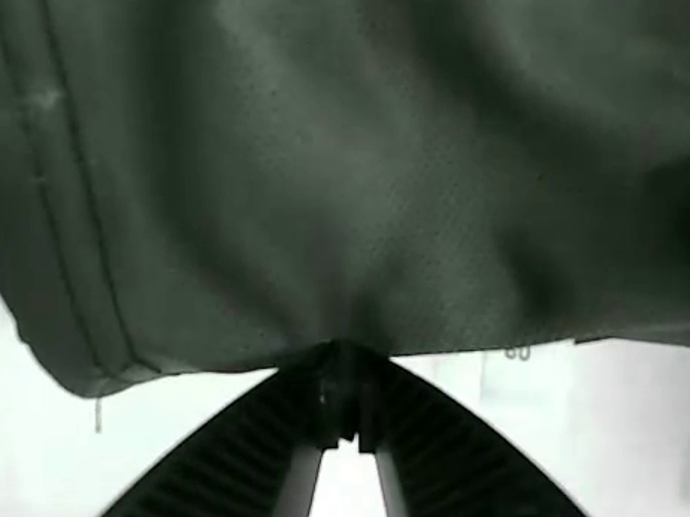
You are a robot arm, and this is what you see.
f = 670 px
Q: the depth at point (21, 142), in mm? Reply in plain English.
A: Depth: 104 mm.
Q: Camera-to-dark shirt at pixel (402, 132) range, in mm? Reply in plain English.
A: Looks like 110 mm.
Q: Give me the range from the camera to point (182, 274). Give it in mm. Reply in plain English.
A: Around 114 mm.
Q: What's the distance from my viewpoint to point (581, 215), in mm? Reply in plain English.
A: Around 115 mm.
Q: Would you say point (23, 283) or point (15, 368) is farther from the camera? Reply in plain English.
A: I'd go with point (15, 368).
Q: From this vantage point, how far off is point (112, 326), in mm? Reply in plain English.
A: Point (112, 326) sits about 115 mm away.
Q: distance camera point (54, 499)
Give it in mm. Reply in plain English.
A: 163 mm.
